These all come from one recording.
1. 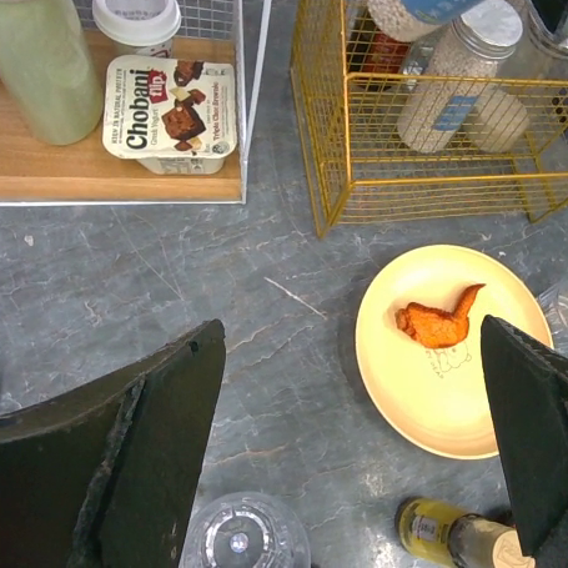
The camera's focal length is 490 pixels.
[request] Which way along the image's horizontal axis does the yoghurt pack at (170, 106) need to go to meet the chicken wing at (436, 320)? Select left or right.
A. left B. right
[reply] B
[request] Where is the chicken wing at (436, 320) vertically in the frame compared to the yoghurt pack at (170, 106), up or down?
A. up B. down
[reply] B
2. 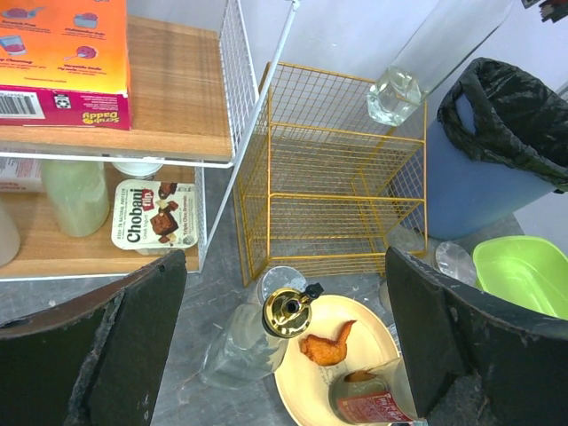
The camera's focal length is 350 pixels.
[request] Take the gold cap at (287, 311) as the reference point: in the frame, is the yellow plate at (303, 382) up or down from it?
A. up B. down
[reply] B
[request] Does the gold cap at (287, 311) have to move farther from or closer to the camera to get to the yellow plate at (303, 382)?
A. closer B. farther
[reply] B
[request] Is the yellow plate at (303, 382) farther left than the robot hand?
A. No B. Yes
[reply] A
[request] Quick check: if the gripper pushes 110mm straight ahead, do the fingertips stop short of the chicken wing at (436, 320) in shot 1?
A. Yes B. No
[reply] A
